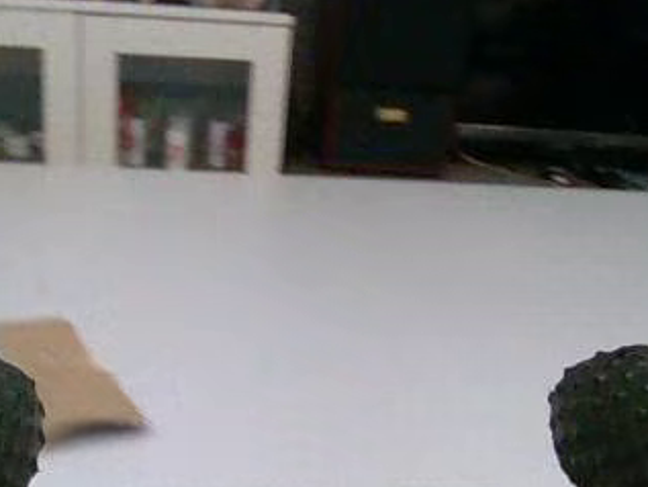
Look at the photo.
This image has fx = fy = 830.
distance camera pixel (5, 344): From where the picture was taken, pixel (5, 344) is about 46.6 cm away.
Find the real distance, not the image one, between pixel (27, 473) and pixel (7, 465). The 3D distance between pixel (27, 473) and pixel (7, 465) comes to 0.7 cm.
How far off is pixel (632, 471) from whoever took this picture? In camera coordinates, pixel (632, 471) has a depth of 9.3 cm.
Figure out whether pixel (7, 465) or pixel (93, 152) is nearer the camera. Between pixel (93, 152) and pixel (7, 465), the one more in the foreground is pixel (7, 465).
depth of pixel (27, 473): The depth at pixel (27, 473) is 9.6 cm.
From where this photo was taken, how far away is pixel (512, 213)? In this image, the depth of pixel (512, 213) is roughly 90.4 cm.
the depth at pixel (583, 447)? Relative to the camera, pixel (583, 447) sits at a depth of 10.4 cm.
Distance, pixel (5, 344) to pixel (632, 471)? distance from pixel (5, 344) to pixel (632, 471) is roughly 43.5 cm
